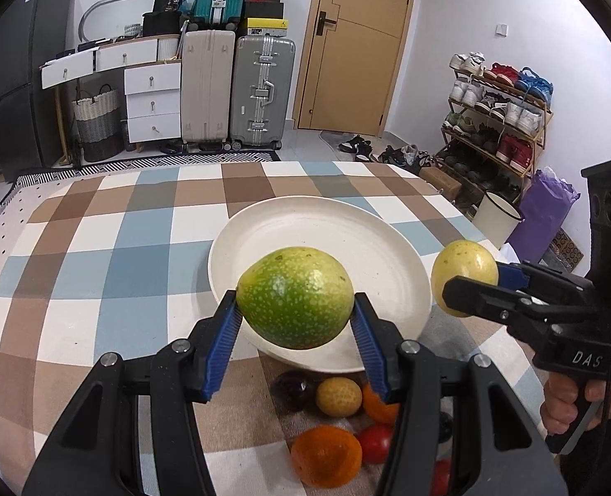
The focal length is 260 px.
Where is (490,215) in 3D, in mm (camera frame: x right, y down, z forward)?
(1022, -160, 1123)

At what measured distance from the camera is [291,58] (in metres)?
1.336

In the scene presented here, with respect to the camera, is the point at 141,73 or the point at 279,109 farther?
the point at 279,109

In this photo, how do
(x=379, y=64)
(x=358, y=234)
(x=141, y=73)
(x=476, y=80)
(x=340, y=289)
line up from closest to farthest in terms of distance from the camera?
(x=340, y=289) → (x=358, y=234) → (x=141, y=73) → (x=476, y=80) → (x=379, y=64)

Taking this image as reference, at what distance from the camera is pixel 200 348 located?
7.6 cm

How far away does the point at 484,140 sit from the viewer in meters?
1.319

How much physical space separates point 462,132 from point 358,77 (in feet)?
4.354

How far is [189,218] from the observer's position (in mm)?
302

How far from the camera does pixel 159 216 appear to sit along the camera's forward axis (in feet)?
0.965

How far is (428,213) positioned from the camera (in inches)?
16.78

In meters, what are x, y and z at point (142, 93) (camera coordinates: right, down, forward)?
(-0.984, -0.920, 1.084)

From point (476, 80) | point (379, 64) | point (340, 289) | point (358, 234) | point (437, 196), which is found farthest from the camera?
point (379, 64)

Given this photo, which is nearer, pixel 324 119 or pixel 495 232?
pixel 495 232

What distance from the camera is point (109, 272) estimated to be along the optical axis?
21.5cm

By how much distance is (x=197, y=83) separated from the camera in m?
1.216

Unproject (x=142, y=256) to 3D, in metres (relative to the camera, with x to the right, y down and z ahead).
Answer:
(-0.182, 0.012, 0.242)

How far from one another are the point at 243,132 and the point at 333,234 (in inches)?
60.12

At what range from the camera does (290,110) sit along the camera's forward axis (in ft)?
7.175

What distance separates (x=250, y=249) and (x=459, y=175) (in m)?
1.820

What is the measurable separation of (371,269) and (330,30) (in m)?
2.521

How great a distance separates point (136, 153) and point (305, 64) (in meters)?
1.674

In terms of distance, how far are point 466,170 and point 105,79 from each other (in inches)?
103.00

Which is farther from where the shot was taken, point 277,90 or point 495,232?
point 277,90
